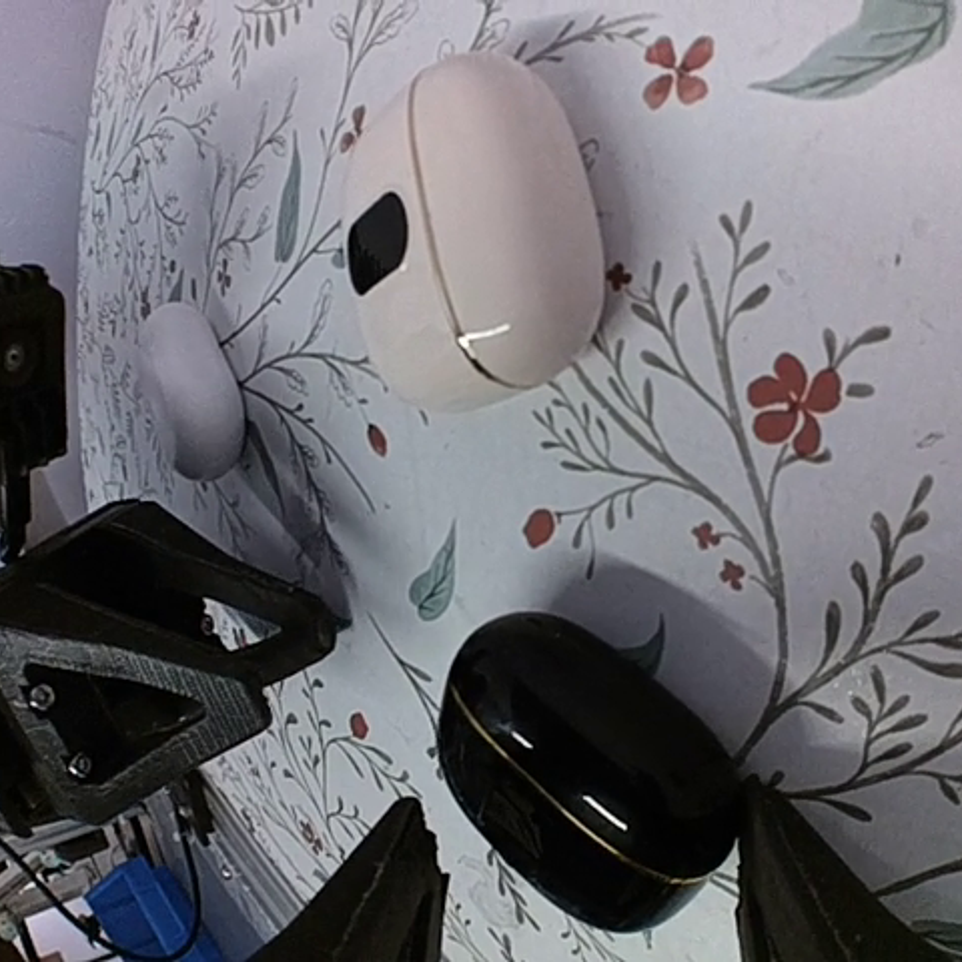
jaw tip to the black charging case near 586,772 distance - 1.6cm
